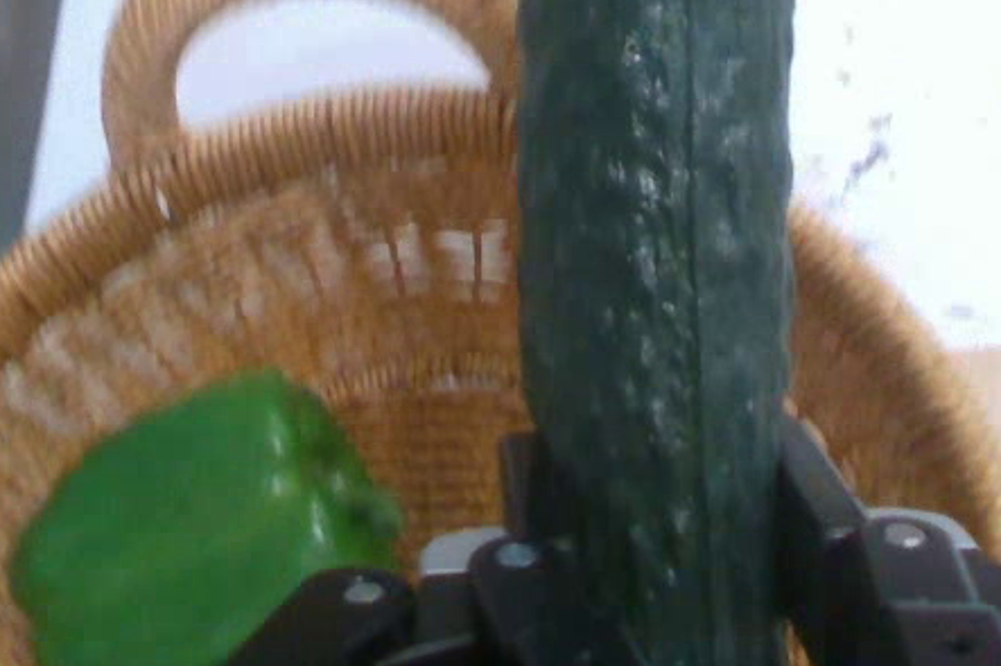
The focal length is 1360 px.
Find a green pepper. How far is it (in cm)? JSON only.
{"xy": [199, 547], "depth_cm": 30.2}
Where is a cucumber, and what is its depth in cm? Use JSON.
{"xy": [663, 188], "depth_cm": 14.7}
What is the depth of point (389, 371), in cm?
37.3
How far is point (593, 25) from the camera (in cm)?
14.9
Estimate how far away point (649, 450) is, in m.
0.149
